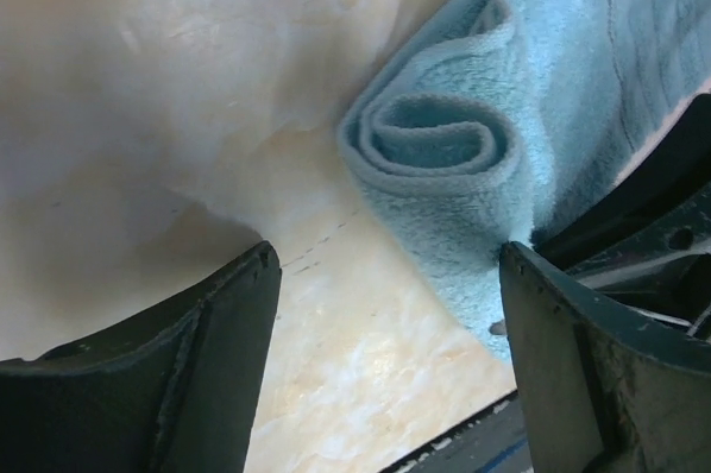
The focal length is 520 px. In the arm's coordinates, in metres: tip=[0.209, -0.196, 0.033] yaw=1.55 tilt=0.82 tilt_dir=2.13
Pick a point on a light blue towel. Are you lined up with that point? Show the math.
Light blue towel: pixel (495, 127)
Spot straight below the gripper: (334, 221)
Error right in the picture: about 0.031 m
Error up in the picture: about 0.034 m
Picture right, in the arm's axes = (cos(yaw), sin(yaw)) = (cos(1.55), sin(1.55)) = (0.021, 1.000)
Picture up, in the arm's axes = (-sin(yaw), cos(yaw)) = (-1.000, 0.021)
Move = error right * picture right + error up * picture up = 0.031 * (0.021, 1.000) + 0.034 * (-1.000, 0.021) = (-0.033, 0.032) m
Goal = tip + move = (0.209, -0.196) + (-0.033, 0.032) = (0.176, -0.164) m
Length of the move = sqrt((-0.033)^2 + 0.032^2) = 0.046 m
Lined up (within 0.02 m)? 0.046 >= 0.02, so no
